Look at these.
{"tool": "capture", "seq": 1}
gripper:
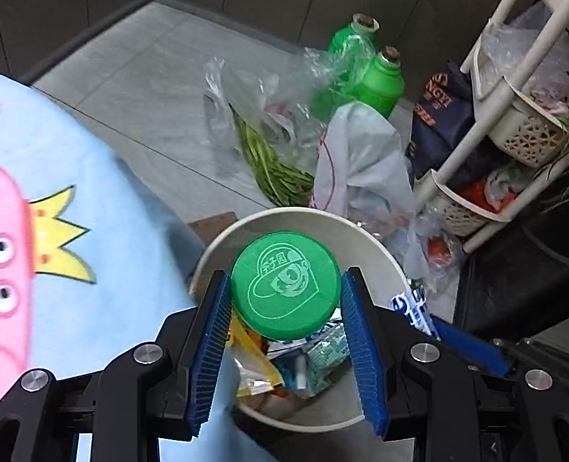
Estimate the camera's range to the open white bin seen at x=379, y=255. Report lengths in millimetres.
352
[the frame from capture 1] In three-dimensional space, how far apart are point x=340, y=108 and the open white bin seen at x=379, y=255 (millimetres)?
515
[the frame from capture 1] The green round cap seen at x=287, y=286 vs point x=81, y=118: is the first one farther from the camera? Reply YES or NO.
NO.
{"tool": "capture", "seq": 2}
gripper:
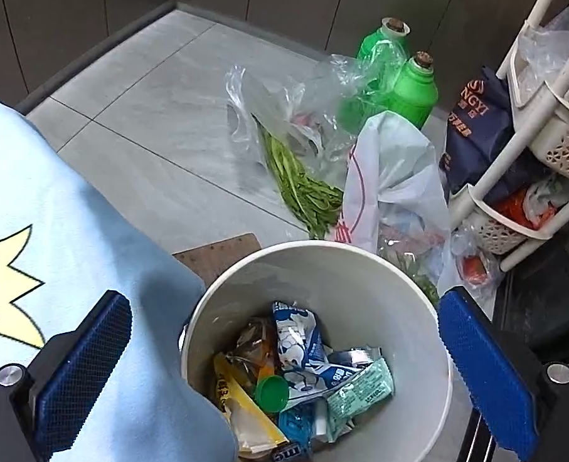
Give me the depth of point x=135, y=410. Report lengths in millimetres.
132
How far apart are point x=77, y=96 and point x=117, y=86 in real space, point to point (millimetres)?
126
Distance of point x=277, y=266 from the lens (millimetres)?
308
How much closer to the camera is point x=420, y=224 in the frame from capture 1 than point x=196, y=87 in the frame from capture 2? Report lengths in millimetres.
180
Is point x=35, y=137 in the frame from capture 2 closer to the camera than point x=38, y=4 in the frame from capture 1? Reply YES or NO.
YES.
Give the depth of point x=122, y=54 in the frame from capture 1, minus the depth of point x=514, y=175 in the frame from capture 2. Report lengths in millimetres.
375
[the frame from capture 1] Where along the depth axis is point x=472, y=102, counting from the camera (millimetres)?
758
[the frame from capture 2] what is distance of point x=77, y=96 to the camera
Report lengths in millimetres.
949
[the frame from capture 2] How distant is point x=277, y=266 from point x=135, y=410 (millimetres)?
189
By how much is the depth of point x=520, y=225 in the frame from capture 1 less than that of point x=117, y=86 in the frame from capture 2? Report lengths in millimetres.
187
